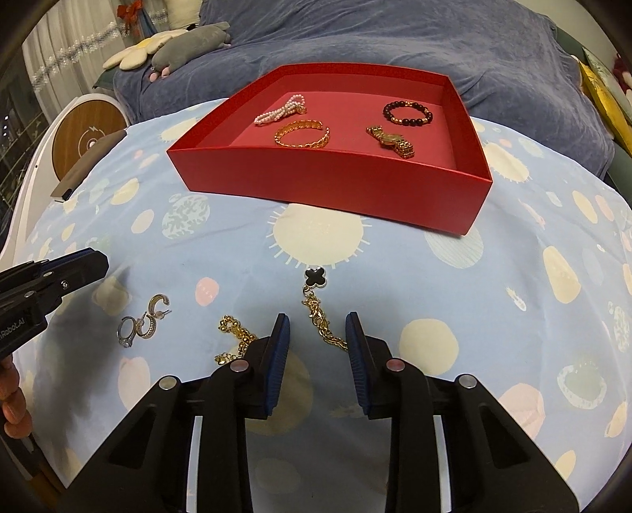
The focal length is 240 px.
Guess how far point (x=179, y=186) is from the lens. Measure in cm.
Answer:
21.1 cm
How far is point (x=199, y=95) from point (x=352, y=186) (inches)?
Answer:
36.7 in
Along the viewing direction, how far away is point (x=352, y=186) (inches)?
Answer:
5.7 in
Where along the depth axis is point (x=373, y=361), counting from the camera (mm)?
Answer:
84 mm
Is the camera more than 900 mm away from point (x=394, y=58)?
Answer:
no
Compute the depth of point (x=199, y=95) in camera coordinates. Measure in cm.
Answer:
70.7 cm
